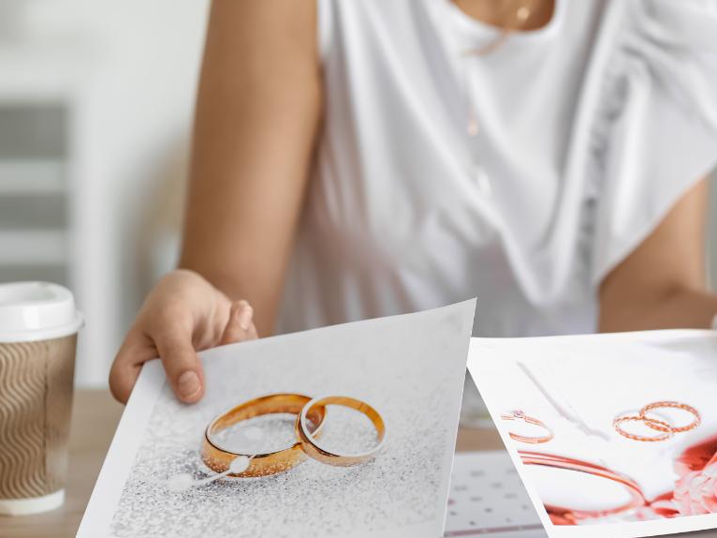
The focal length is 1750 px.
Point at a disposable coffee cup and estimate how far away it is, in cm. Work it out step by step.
Position in the image: (8, 392)
Opposite edges: (7, 284), (11, 514)
Span in pixels = sqrt((11 - 7)^2 + (514 - 284)^2) = 230 px
Real span ≈ 13.8 cm
Depth = focal length * real span / span in pixels = 1750 * 13.8 / 230 = 105.0 cm
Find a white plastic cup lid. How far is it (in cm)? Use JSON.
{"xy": [7, 313], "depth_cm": 102.7}
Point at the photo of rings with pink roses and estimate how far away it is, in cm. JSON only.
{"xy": [662, 436], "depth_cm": 102.8}
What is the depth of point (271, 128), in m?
1.392
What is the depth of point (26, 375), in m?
1.044
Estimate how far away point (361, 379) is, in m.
1.031
